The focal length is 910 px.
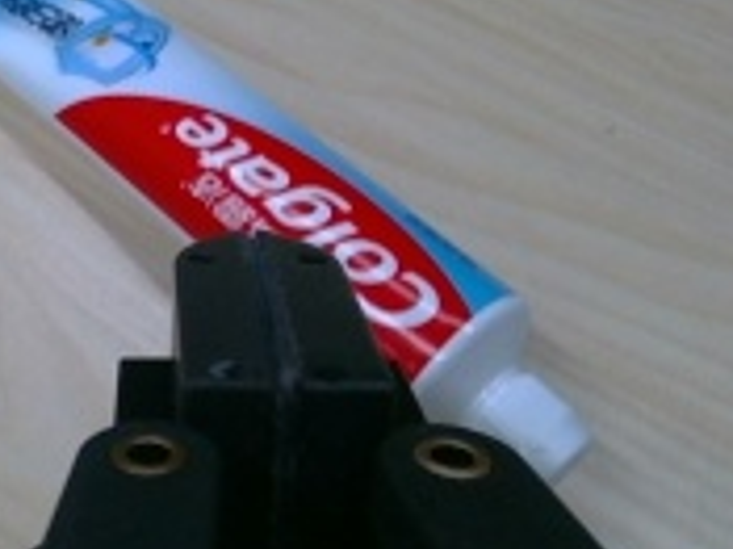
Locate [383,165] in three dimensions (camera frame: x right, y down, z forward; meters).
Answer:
(0.003, -0.028, 0.236)

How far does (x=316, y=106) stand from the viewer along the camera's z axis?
0.24 meters

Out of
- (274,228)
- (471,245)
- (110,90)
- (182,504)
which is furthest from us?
(471,245)

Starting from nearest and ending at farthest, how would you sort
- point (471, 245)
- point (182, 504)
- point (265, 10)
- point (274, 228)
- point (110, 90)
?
point (182, 504)
point (274, 228)
point (110, 90)
point (471, 245)
point (265, 10)

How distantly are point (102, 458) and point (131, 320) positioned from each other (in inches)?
5.53

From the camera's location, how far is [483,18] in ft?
0.88

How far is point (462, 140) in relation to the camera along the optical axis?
0.799 ft

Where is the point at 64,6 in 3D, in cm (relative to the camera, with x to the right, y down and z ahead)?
(-7.9, -7.2, 23.0)

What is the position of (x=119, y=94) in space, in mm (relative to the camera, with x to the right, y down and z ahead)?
(-57, -42, 204)

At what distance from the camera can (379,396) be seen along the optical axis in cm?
7.9

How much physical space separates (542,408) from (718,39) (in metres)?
0.14

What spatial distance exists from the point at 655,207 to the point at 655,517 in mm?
77

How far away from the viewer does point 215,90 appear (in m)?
0.21

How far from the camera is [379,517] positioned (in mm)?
73

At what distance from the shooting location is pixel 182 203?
0.19m

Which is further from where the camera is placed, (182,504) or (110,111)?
(110,111)

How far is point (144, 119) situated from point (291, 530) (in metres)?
0.14

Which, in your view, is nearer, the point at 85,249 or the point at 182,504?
the point at 182,504

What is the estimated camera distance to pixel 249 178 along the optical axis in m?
0.19

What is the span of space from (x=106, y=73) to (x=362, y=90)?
0.07m

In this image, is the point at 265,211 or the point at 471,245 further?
the point at 471,245

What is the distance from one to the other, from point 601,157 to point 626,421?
0.233 ft

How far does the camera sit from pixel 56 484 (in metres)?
0.18
